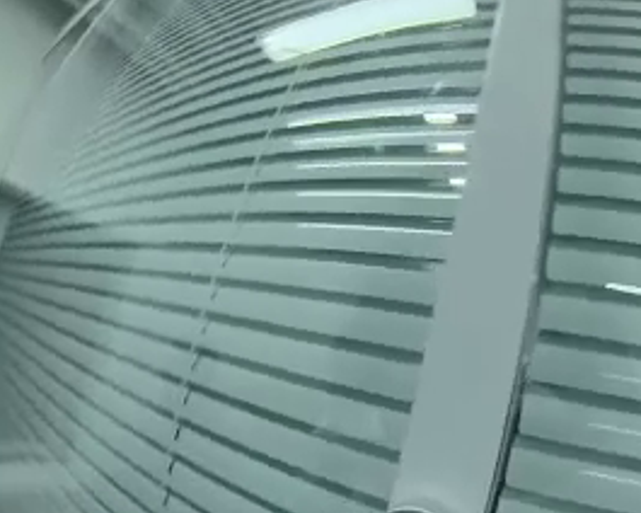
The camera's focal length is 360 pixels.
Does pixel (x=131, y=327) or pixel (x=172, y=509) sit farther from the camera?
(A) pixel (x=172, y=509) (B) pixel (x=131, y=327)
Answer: B
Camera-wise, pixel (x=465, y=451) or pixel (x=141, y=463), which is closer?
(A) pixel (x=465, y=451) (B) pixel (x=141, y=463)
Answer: A
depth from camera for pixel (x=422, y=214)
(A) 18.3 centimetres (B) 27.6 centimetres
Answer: A
